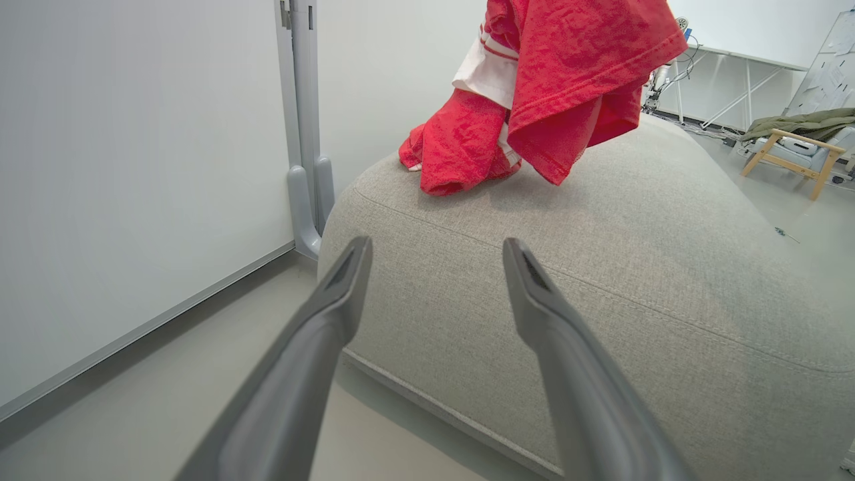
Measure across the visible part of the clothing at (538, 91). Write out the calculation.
Actual size: about 16.9 cm
Edge pixels: (469, 50), (613, 136)
Size in the image = sqrt((613 - 469)^2 + (136 - 50)^2) = 168 px
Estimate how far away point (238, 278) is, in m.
0.59
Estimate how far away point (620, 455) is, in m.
0.05
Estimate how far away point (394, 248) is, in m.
0.34
